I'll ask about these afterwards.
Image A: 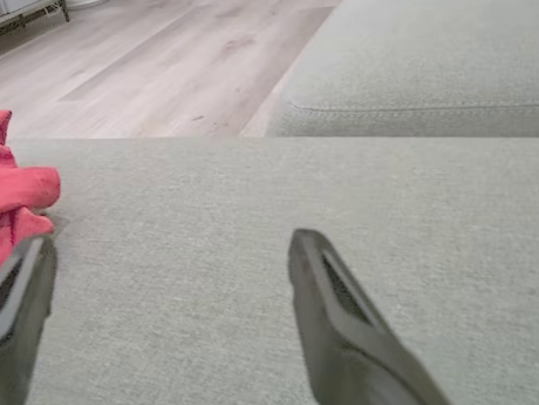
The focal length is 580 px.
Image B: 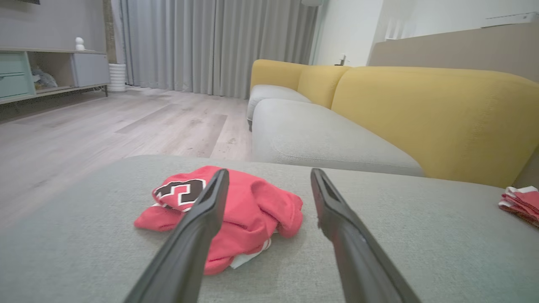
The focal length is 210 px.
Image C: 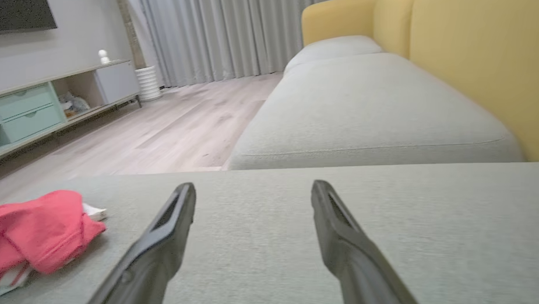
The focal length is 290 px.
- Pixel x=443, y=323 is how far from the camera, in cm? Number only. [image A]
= 23.3
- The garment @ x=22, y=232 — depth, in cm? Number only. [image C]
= 26.3
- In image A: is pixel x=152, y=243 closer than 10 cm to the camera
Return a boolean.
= false
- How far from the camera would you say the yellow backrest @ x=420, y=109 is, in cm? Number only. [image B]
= 79.0
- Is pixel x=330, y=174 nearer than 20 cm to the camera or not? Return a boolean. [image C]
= false
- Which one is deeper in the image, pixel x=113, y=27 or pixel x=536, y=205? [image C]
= pixel x=113, y=27
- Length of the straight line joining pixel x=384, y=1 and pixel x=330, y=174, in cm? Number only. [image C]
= 197.9
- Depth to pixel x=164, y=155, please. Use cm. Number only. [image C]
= 160.7
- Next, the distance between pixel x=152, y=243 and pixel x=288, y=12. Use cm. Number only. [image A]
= 219.8
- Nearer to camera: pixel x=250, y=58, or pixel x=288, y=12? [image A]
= pixel x=250, y=58
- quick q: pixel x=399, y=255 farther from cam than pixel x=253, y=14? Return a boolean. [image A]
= false
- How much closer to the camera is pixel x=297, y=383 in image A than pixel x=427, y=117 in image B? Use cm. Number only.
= 54.5
